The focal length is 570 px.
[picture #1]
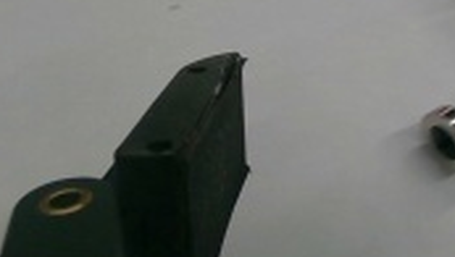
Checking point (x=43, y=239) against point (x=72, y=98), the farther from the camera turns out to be point (x=72, y=98).
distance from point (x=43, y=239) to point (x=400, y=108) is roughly 12 cm
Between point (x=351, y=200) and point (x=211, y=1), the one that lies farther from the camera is point (x=211, y=1).
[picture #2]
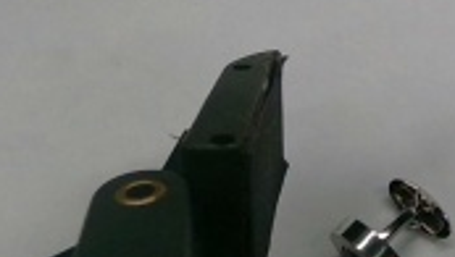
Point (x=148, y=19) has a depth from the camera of 17 cm.
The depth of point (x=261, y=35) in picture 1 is 18 cm.
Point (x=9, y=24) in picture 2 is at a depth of 17 cm.
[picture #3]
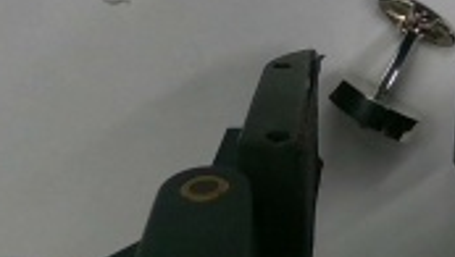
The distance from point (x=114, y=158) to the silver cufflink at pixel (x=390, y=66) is 6 cm.
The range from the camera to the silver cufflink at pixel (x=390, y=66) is 11 cm.
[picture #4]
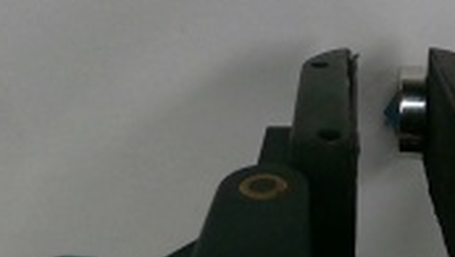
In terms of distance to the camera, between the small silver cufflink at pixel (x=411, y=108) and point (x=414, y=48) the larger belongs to point (x=414, y=48).
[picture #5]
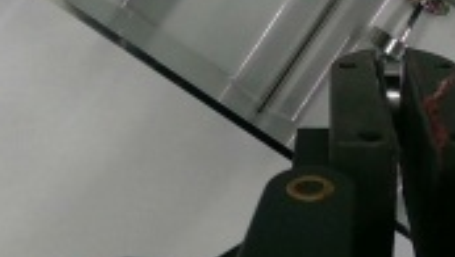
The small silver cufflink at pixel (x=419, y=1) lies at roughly 16 cm from the camera.
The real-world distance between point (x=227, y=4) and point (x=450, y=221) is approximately 12 cm.
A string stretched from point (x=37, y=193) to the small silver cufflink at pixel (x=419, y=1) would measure 13 cm.
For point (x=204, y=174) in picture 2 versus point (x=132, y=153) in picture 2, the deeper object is point (x=132, y=153) in picture 2.
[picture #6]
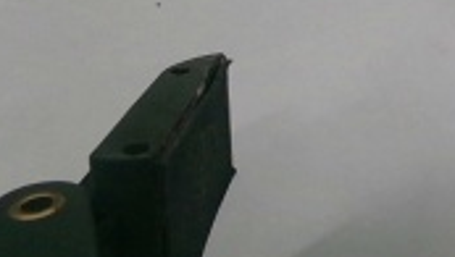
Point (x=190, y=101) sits 9 cm from the camera.
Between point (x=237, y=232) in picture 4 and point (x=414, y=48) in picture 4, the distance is 6 cm.
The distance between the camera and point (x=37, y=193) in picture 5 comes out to 19 cm.
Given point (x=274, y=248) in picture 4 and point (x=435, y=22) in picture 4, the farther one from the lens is point (x=435, y=22) in picture 4.
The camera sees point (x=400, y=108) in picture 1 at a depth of 16 cm.
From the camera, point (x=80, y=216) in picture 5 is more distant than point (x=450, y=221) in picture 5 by 12 cm.
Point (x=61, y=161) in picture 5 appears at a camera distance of 19 cm.
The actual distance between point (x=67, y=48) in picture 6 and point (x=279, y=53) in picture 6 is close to 6 cm.
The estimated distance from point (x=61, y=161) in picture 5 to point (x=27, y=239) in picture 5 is 3 cm.
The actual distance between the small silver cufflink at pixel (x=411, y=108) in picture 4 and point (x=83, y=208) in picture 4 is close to 7 cm.
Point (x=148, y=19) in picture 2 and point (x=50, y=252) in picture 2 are 7 cm apart.
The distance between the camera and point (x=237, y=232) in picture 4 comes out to 7 cm.
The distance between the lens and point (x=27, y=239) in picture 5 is 20 cm.
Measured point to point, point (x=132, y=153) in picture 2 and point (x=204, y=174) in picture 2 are 7 cm apart.
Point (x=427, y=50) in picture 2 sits 15 cm from the camera.
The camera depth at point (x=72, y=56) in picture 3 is 12 cm.
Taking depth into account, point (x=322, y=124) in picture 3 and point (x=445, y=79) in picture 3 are 3 cm apart.
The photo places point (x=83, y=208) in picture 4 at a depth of 13 cm.
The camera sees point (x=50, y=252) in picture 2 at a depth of 14 cm.
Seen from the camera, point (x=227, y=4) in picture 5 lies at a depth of 18 cm.
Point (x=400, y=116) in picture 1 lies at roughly 16 cm from the camera.
